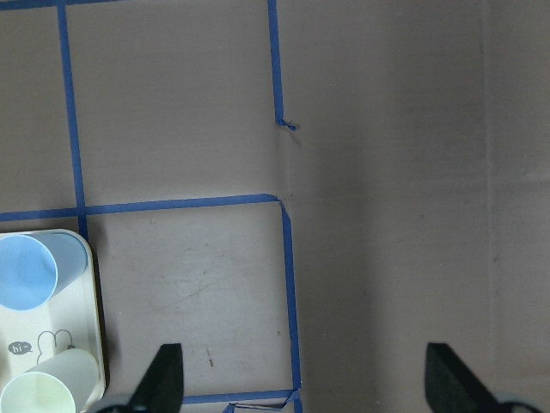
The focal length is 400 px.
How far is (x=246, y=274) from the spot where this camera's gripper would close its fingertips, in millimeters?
320

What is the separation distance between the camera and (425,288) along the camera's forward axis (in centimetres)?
47.6

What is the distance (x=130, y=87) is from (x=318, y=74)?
0.713 ft

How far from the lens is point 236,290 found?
477 mm

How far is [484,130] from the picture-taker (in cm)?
46.3

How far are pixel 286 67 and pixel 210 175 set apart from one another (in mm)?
152

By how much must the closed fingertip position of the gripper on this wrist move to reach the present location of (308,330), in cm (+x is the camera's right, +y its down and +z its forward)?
(2.5, 9.0, 32.0)

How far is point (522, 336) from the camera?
1.577 ft

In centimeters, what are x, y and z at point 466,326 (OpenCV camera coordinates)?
(22.8, 14.3, 48.0)

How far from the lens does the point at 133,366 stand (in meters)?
0.486

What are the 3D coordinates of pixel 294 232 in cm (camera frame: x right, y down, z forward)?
(2.0, 2.9, 47.2)

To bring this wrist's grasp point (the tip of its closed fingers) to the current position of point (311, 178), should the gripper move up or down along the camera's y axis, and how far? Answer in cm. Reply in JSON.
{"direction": "up", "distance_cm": 9.2}

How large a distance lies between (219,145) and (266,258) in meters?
0.144

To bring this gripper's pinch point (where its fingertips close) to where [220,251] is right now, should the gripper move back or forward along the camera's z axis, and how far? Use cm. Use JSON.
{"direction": "forward", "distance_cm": 31.3}

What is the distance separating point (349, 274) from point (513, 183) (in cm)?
22.0

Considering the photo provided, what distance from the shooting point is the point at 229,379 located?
1.592ft

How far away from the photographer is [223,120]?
0.462m

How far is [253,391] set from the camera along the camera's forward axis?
0.486 m

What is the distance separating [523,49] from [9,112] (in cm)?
60.0

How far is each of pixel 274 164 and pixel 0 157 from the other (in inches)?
12.70

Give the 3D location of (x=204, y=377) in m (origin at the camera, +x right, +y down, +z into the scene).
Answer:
(-0.089, 0.206, 0.485)

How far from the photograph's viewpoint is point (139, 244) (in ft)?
1.555
